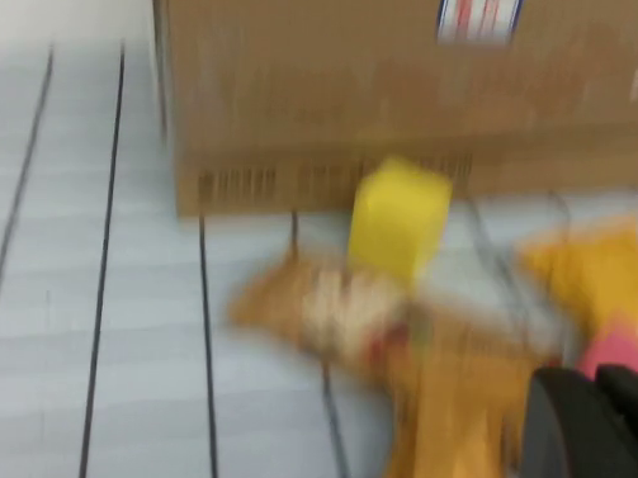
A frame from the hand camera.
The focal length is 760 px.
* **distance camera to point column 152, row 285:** 14.3 in
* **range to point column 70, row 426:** 11.8 in
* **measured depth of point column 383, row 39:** 13.9 in
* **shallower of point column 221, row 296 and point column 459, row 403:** point column 459, row 403
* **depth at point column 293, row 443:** 11.8 in
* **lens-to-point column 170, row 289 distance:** 14.3 in
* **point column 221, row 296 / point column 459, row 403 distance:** 5.0 in
